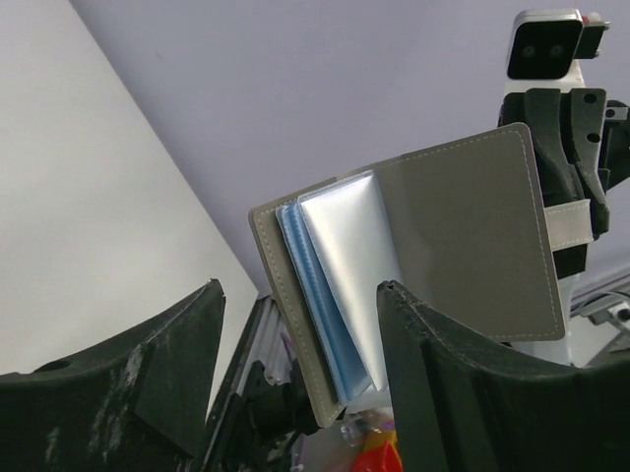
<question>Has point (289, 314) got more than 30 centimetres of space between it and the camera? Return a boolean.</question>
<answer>false</answer>
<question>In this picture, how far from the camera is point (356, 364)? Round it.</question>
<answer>17 centimetres</answer>
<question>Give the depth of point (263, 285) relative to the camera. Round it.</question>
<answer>80 centimetres</answer>
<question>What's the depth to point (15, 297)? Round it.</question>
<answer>31 centimetres</answer>
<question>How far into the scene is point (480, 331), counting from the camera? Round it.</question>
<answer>18 centimetres</answer>
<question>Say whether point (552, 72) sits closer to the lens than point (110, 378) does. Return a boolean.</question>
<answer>false</answer>
